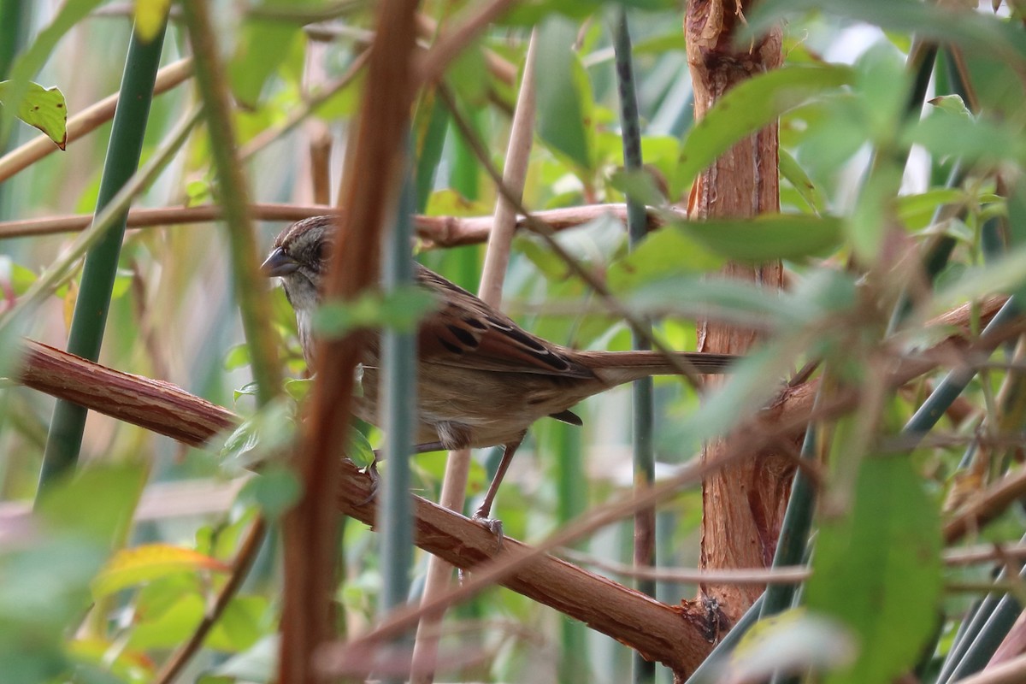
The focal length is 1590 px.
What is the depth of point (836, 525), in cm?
31.6
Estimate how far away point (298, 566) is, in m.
0.299
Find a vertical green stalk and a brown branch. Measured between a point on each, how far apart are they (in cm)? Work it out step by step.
Vertical green stalk: pixel (102, 250), depth: about 46.3 cm
Brown branch: pixel (124, 395), depth: about 49.0 cm
Difference in the image plane: about 4.3 cm
Depth difference = 49.0 - 46.3 = 2.7 cm
Straight-line distance = sqrt(difference in the image plane^2 + depth difference^2) = sqrt(4.3^2 + 2.7^2) = 5.1 cm
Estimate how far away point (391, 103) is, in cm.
29.1
